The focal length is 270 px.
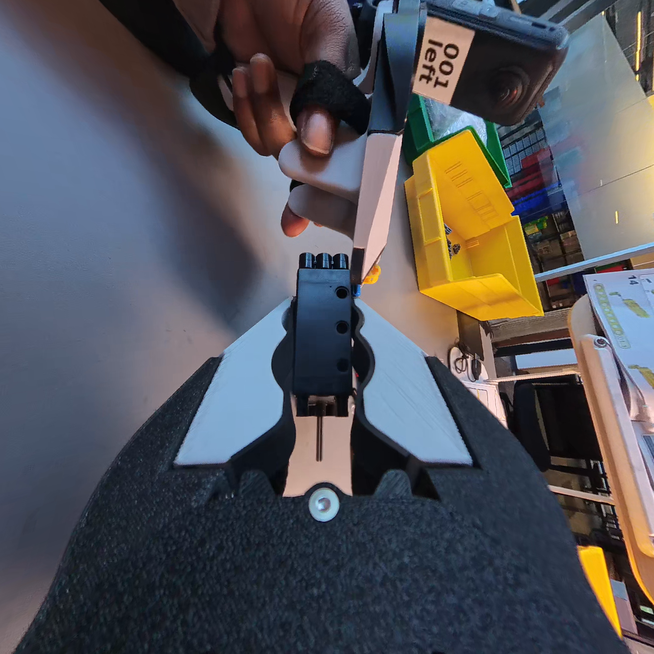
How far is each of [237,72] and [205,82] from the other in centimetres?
3.3

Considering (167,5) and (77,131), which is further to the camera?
(167,5)

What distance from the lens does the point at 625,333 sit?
1.015 feet

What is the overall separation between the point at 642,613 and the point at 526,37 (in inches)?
124.98

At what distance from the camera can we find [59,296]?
0.123 metres

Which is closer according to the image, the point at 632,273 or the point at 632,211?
the point at 632,273

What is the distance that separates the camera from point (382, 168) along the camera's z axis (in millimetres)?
121

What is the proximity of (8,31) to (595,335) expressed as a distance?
52.2cm

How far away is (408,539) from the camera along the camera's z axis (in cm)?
4.7

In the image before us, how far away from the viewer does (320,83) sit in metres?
0.123

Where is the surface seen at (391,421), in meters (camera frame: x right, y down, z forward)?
(0.017, 0.025, 0.072)

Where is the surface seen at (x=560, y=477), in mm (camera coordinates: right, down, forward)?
(2648, 1707, 3107)

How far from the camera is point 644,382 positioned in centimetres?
28.3

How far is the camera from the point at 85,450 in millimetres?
119

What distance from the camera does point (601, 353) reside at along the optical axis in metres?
0.305

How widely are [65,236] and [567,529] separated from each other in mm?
202

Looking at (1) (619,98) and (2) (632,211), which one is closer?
(2) (632,211)

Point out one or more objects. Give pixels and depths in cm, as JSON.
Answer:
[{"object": "blue pin", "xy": [356, 290], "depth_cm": 13.5}, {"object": "green bin", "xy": [421, 141], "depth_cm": 42.4}]
